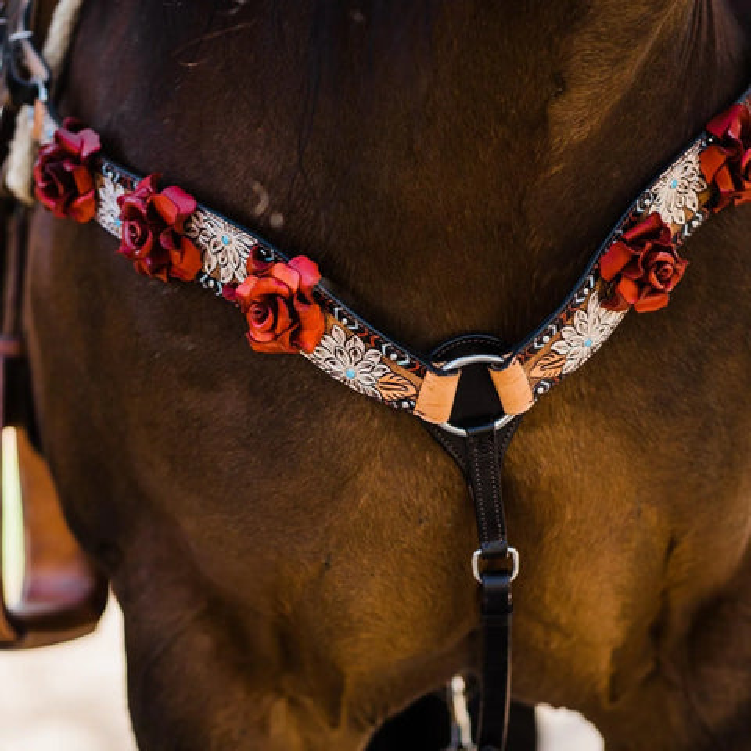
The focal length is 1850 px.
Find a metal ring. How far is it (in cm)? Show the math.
Pixel: (473, 362)
Opposite edges: (468, 434), (473, 355)
Size in pixels = sqrt((473 - 468)^2 + (434 - 355)^2) = 79 px
True size: about 6.3 cm
Depth = focal length * true size / size in pixels = 1850 * 6.3 / 79 = 147.5 cm
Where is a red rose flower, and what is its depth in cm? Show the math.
Pixel: (158, 230)
Opposite edges: (141, 180), (176, 277)
Size in pixels = sqrt((176 - 141)^2 + (277 - 180)^2) = 103 px
True size: about 8.3 cm
Depth = focal length * true size / size in pixels = 1850 * 8.3 / 103 = 149.1 cm
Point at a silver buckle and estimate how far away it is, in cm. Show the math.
Pixel: (513, 564)
Opposite edges: (473, 565), (520, 562)
Size in pixels = sqrt((520 - 473)^2 + (565 - 562)^2) = 47 px
True size: about 3.9 cm
Depth = focal length * true size / size in pixels = 1850 * 3.9 / 47 = 153.5 cm
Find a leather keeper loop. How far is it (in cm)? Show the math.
Pixel: (437, 396)
Opposite edges: (426, 421), (446, 373)
Size in pixels = sqrt((446 - 426)^2 + (421 - 373)^2) = 52 px
True size: about 4.2 cm
Depth = focal length * true size / size in pixels = 1850 * 4.2 / 52 = 149.4 cm
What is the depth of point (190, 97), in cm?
148.9
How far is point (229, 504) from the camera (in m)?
1.543
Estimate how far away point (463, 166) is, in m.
1.425
